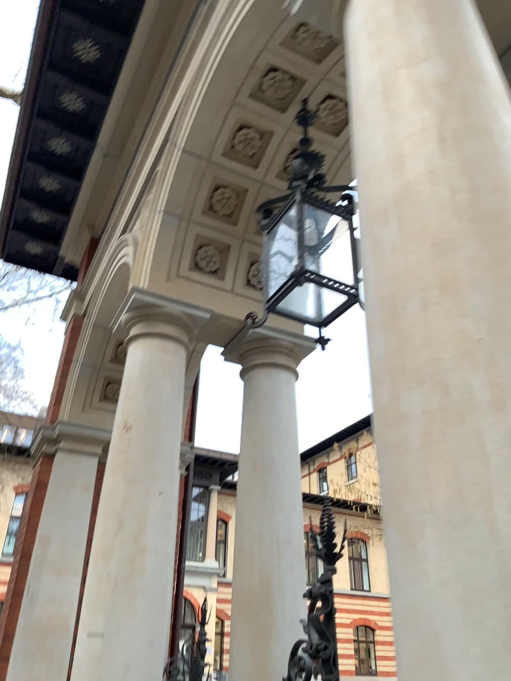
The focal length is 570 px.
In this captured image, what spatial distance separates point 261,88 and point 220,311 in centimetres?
128

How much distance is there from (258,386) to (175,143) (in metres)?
1.52

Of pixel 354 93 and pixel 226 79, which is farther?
pixel 226 79

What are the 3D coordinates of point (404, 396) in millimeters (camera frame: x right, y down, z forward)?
(233, 97, 878)

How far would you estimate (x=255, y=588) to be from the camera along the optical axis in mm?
2768

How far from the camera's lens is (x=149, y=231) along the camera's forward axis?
3.45 metres

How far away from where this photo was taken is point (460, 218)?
0.98 meters

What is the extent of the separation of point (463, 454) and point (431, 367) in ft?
0.48

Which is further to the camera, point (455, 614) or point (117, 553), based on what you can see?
point (117, 553)

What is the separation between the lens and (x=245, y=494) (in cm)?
303

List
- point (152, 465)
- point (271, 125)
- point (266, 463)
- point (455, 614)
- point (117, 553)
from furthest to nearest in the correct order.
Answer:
point (271, 125) → point (266, 463) → point (152, 465) → point (117, 553) → point (455, 614)

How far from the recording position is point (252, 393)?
10.8 ft

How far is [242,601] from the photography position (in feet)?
9.11

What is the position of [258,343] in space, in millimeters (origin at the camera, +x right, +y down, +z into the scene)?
(23, 58, 3439)

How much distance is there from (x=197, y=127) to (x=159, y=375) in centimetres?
145

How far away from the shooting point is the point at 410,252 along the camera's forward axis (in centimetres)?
100

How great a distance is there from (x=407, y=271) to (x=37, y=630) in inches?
169

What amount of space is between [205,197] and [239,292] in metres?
0.62

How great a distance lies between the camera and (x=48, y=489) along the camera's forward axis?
183 inches

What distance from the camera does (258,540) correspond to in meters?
2.87

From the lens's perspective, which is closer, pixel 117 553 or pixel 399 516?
pixel 399 516

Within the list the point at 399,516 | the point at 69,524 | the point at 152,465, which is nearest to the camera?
the point at 399,516

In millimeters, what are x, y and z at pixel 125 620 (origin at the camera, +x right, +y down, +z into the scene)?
(-549, 1217, 2406)
